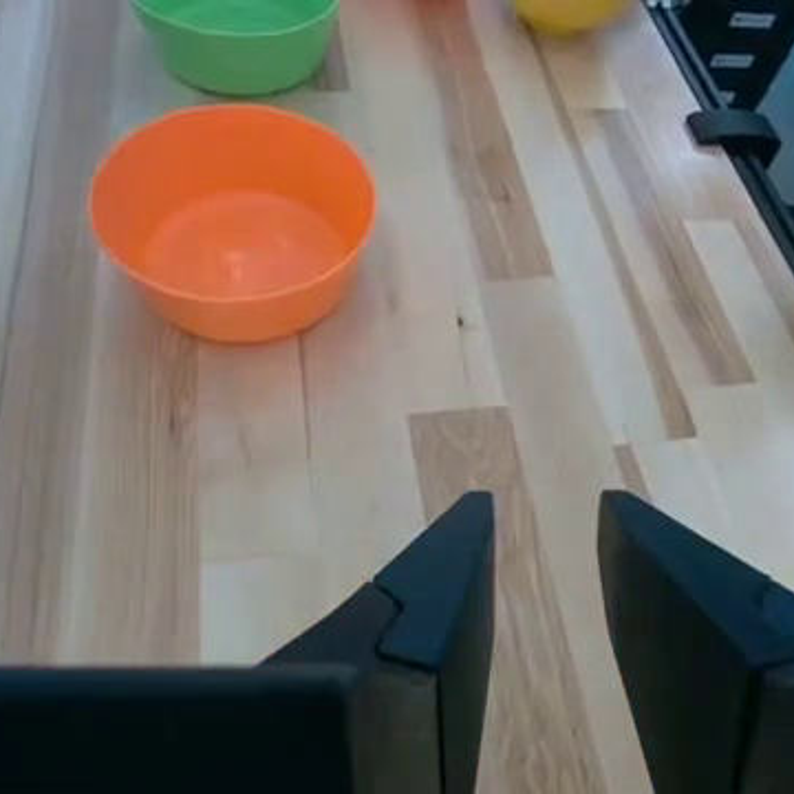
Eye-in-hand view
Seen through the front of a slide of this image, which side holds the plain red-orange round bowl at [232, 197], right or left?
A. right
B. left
B. left
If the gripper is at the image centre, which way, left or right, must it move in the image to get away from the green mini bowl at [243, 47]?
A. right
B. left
A. right
